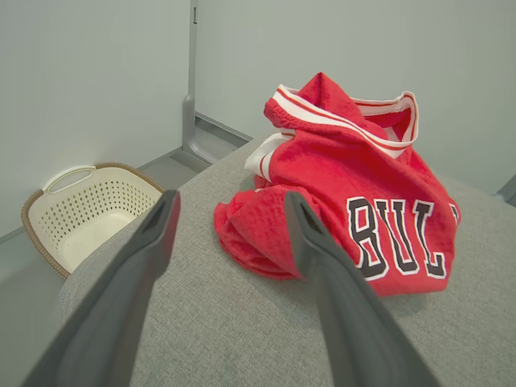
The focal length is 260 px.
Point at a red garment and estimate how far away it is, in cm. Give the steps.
Pixel: (339, 156)
Opposite edges: (245, 167), (453, 200)
Apparent size = √((453 - 245)² + (200 - 167)²) = 211 px
Physical size ≈ 17.5 cm
Distance = focal length · physical size / apparent size = 260 · 17.5 / 211 = 21.6 cm
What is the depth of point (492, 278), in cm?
24.0
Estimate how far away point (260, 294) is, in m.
0.215
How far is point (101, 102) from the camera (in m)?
0.546
